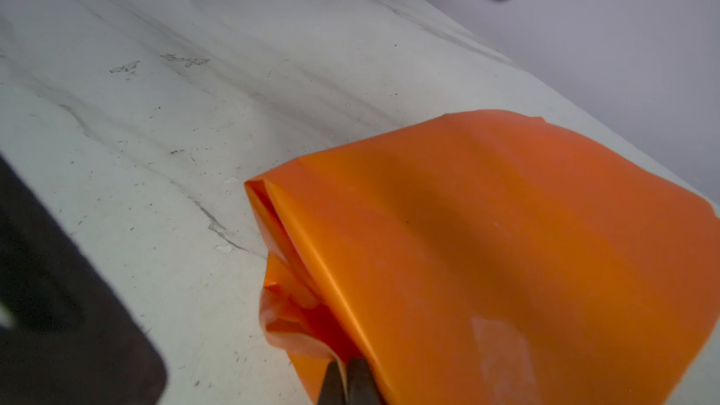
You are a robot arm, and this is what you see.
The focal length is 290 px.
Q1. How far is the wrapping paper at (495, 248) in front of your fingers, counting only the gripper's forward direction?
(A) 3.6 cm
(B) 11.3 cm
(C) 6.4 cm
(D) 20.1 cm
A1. (A)

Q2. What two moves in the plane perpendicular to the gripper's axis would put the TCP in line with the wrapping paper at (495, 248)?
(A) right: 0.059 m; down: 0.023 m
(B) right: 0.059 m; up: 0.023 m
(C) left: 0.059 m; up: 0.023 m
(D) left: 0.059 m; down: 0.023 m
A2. (B)

